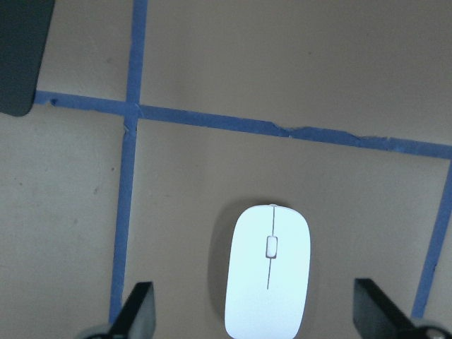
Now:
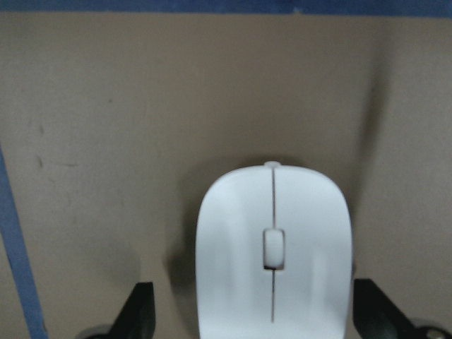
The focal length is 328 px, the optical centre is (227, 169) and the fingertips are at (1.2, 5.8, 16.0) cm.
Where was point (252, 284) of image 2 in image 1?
[258, 264]
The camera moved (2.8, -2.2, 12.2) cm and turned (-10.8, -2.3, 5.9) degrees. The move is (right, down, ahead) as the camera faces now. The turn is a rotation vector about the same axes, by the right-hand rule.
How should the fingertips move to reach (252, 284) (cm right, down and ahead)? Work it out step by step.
In image 1: (258, 264)
Lens distortion: small
With the camera's turn undone = (258, 264) rotated by (10.8, 2.3, -5.9) degrees = (276, 196)
Disparity in y = 196 - 284 = -88 px
Pixels from centre = 196 - 169 = 27 px
Depth = (focal length * move down - pixels from centre * move ahead) / disparity = (328 * (-2.2) - 27 * 12.2) / (-88) = (-721.6 - 329.4) / (-88) = -1051 / (-88) = 11.9 cm
Right of the camera = (x - centre x) * depth / focal length = (252 - 227) * 11.9 / 328 = 0.9 cm
Down from the camera = (y - centre y) * depth / focal length = (284 - 169) * 11.9 / 328 = 4.2 cm
From the fingertips = (right, down, depth) - fingertips = (0.9, 4.2, 11.9) - (1.2, 5.8, 16.0) = (-0.3, -1.6, -4.1) cm
Between the fingers? no
